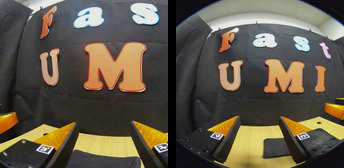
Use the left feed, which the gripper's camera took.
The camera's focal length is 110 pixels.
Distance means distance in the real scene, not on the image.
Please estimate how far the spot at pixel (139, 35) lies from the spot at pixel (118, 118).
Answer: 57.3 centimeters
In this picture, how far from the camera is the spot at pixel (92, 85)?
Answer: 59.8 centimeters
What's the 3D distance the spot at pixel (131, 20) to the spot at pixel (104, 120)?
Answer: 72.9 centimeters
What's the camera's distance to the spot at pixel (94, 102)?
Answer: 61.1 centimeters
Between the spot at pixel (94, 102) and the spot at pixel (92, 85), what's the distance?
Answer: 12.3 centimeters
